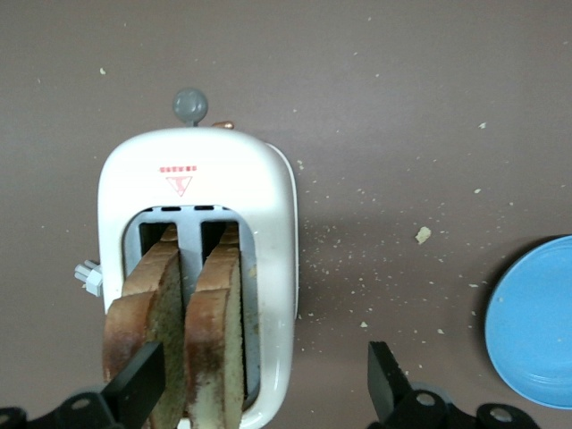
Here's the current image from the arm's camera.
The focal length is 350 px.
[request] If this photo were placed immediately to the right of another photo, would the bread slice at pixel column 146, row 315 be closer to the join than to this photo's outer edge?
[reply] yes
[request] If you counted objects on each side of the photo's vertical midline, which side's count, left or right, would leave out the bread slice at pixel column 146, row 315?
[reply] right
